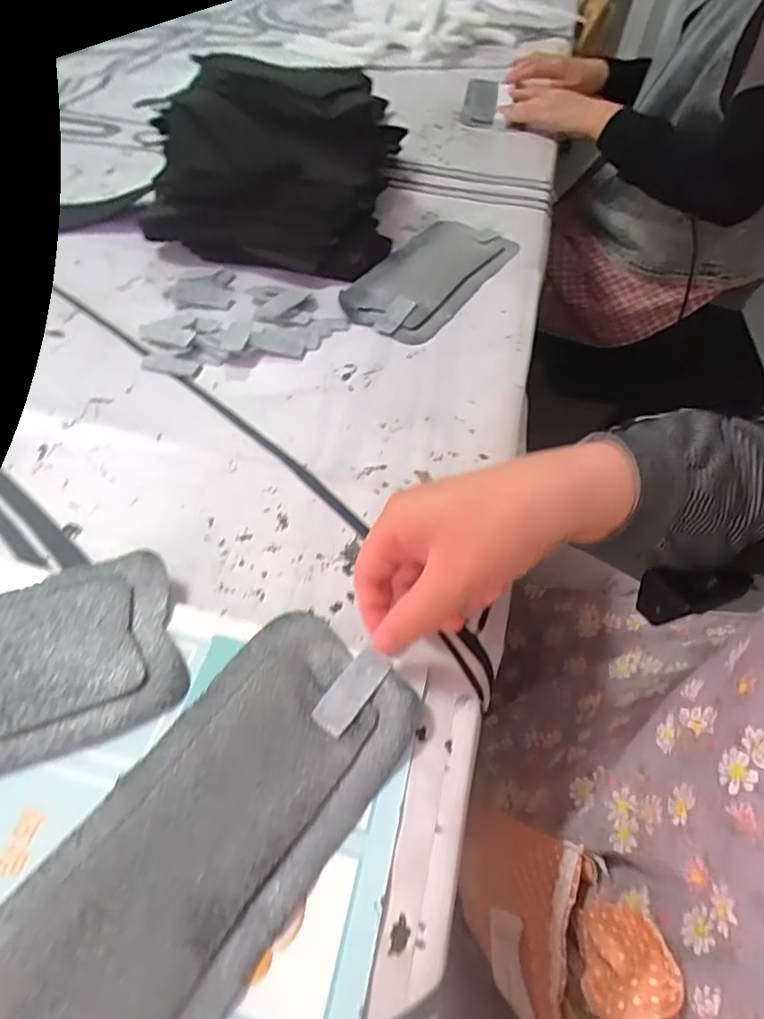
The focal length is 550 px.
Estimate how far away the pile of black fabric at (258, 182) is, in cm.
56.8
